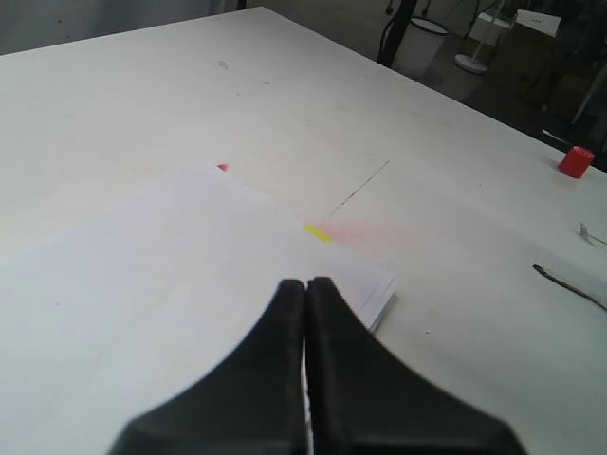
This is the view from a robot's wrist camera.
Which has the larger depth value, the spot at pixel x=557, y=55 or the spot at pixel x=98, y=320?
The spot at pixel x=557, y=55

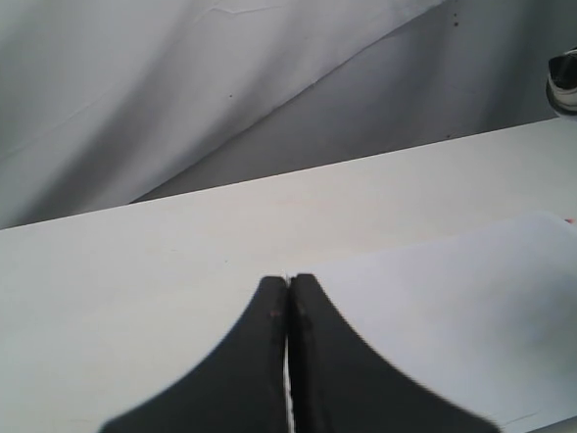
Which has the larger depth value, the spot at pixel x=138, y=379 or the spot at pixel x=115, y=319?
The spot at pixel x=115, y=319

